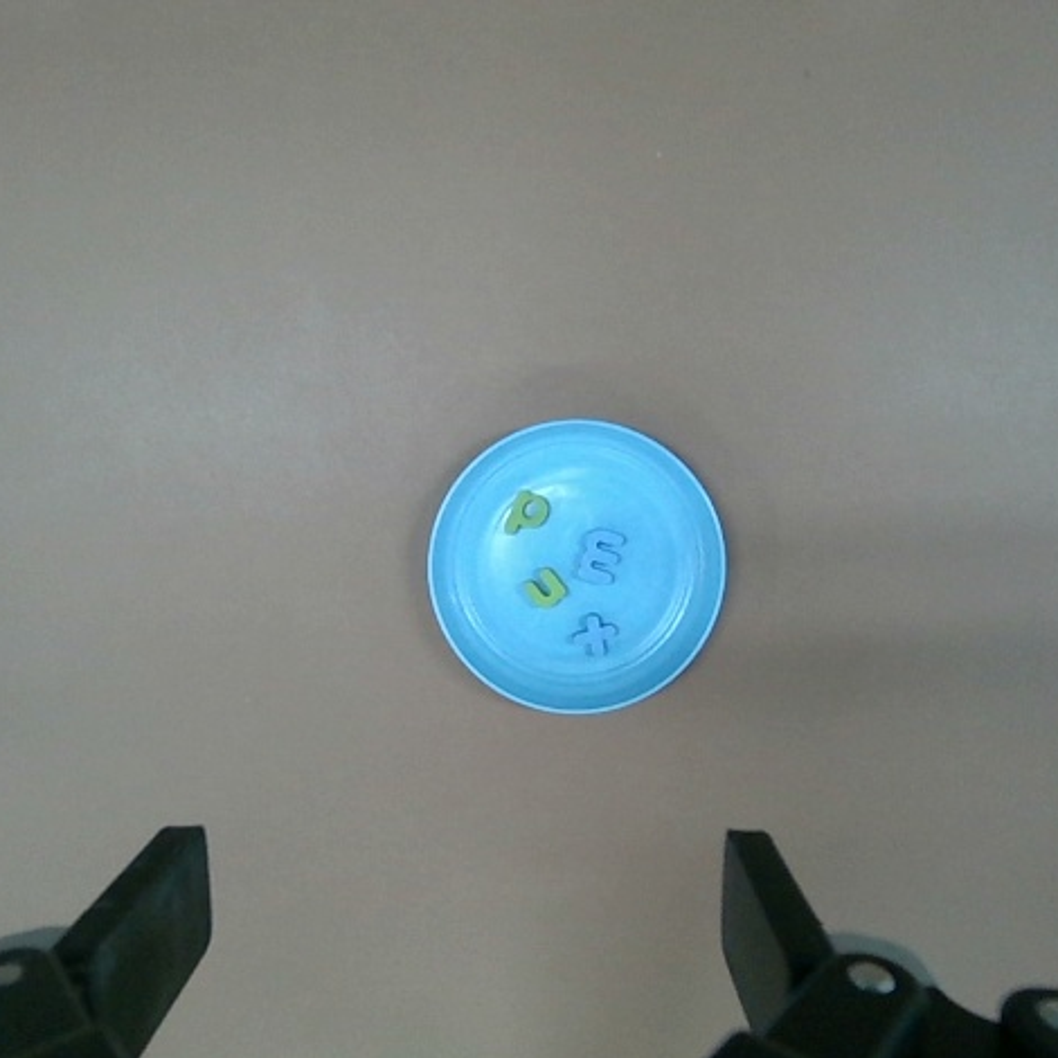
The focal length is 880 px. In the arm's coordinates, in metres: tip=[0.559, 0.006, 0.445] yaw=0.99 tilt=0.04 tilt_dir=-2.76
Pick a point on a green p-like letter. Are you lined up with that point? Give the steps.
Green p-like letter: at (530, 507)
Spot straight below the gripper: (527, 597)
Gap right in the image ≈ 0.003 m
Gap up in the image ≈ 0.063 m
Image right, in the arm's axes = (cos(yaw), sin(yaw)) = (cos(0.99), sin(0.99)) = (0.549, 0.836)
Image up, in the arm's axes = (-sin(yaw), cos(yaw)) = (-0.836, 0.549)
Move = gap right × image right + gap up × image up = 0.003 × (0.549, 0.836) + 0.063 × (-0.836, 0.549) = (-0.051, 0.037) m
Target = tip + move = (0.559, 0.006) + (-0.051, 0.037) = (0.508, 0.043) m
Length of the move = √((-0.051)² + 0.037²) = 0.063 m
Lined up (within 0.02 m)? 0.063 ≥ 0.02, so no
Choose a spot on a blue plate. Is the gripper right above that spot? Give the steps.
Blue plate: at (575, 552)
Spot straight below the gripper: (527, 597)
Gap right in the image ≈ 0.034 m
Gap up in the image ≈ 0.031 m
Image right, in the arm's axes = (cos(yaw), sin(yaw)) = (cos(0.99), sin(0.99)) = (0.549, 0.836)
Image up, in the arm's axes = (-sin(yaw), cos(yaw)) = (-0.836, 0.549)
Move = gap right × image right + gap up × image up = 0.034 × (0.549, 0.836) + 0.031 × (-0.836, 0.549) = (-0.007, 0.045) m
Target = tip + move = (0.559, 0.006) + (-0.007, 0.045) = (0.552, 0.051) m
Length of the move = √((-0.007)² + 0.045²) = 0.046 m
Lined up (within 0.02 m)? 0.046 ≥ 0.02, so no
